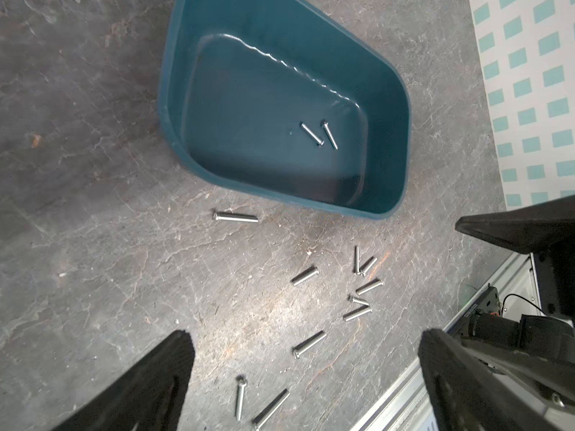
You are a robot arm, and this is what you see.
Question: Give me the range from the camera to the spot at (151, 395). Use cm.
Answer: Relative to the camera, the spot at (151, 395) sits at a depth of 7.7cm.

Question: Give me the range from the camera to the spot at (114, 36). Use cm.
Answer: Relative to the camera, the spot at (114, 36) sits at a depth of 19.6cm.

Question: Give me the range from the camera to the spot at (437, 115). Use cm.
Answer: Relative to the camera, the spot at (437, 115) sits at a depth of 40.2cm.

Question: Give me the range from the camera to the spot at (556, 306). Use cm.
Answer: Relative to the camera, the spot at (556, 306) sits at a depth of 18.4cm.

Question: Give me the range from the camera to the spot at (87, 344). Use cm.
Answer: Relative to the camera, the spot at (87, 344) sits at a depth of 18.7cm.

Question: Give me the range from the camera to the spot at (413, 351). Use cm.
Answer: Relative to the camera, the spot at (413, 351) sits at a depth of 35.3cm.

